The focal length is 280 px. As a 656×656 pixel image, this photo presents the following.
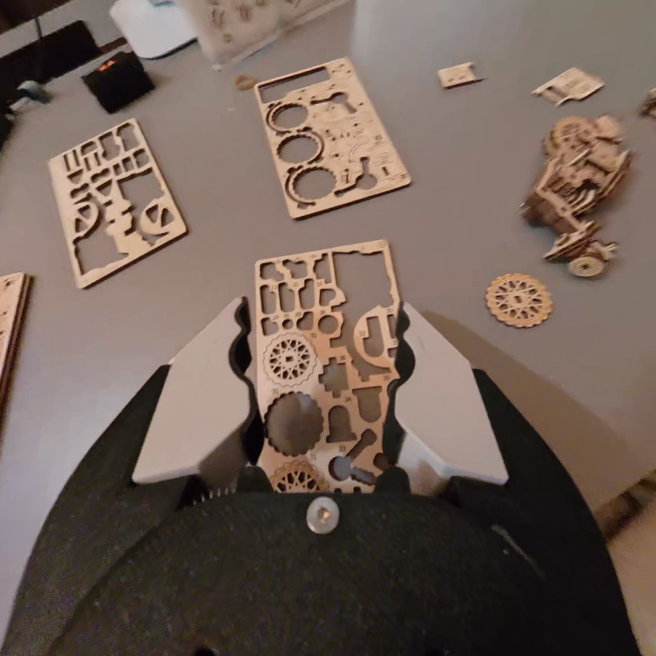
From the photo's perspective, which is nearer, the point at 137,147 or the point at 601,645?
the point at 601,645

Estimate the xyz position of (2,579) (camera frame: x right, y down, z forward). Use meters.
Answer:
(-0.174, 0.135, 0.147)

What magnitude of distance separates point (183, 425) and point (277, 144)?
23.5 centimetres

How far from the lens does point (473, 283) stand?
168 millimetres

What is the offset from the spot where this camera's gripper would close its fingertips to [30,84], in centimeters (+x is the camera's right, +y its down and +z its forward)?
(-31.4, -24.3, 13.8)

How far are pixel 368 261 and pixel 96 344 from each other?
19.4cm

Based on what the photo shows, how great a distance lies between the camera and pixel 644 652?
0.12 m

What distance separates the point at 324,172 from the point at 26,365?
255mm

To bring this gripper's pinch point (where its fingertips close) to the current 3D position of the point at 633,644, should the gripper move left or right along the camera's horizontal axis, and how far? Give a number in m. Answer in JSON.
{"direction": "right", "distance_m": 0.045}

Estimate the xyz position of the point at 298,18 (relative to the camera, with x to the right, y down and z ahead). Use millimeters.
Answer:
(-31, -319, 284)

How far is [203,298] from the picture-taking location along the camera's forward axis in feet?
0.62

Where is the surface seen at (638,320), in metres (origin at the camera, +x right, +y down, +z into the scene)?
(0.167, -0.004, 0.148)

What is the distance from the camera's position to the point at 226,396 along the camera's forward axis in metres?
0.08

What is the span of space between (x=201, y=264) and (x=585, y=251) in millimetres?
237

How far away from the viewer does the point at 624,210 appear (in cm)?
17.0

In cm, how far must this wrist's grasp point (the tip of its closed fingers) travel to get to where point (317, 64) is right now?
26.0

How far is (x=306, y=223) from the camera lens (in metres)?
0.20

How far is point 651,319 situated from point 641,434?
6.2cm

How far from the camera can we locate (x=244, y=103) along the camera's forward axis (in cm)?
25.7

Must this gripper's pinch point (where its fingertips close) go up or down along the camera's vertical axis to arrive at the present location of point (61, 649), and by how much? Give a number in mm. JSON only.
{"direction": "down", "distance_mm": 58}

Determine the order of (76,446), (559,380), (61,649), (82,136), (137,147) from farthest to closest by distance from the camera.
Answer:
(82,136) > (137,147) > (76,446) > (559,380) > (61,649)

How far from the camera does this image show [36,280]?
21.7cm

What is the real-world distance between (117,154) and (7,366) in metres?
0.20

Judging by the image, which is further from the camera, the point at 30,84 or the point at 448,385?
the point at 30,84

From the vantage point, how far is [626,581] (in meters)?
0.12

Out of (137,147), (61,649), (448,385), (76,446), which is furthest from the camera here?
(137,147)

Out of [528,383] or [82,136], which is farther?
[82,136]
